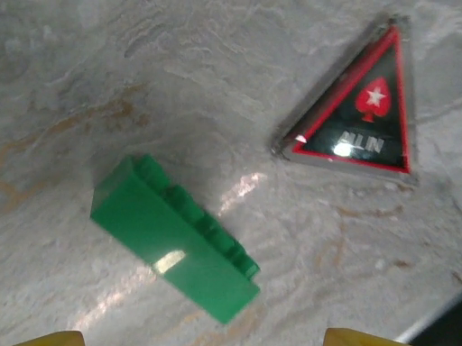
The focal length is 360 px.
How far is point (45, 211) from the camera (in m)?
0.13
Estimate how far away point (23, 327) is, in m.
0.15
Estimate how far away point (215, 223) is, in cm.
12.3
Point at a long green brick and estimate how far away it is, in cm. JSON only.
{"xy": [148, 212], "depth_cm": 10.9}
